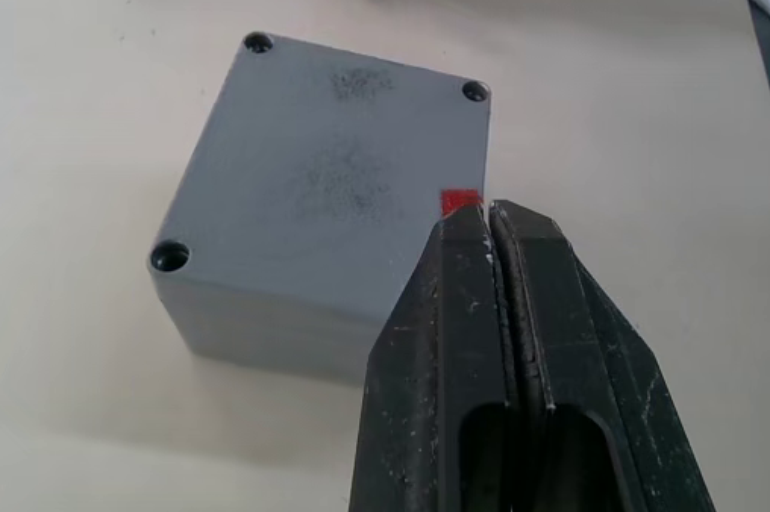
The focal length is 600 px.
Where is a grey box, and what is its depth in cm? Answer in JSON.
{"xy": [332, 153], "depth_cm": 14.0}
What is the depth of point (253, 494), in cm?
14.9
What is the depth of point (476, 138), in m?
0.15
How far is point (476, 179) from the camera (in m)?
0.14
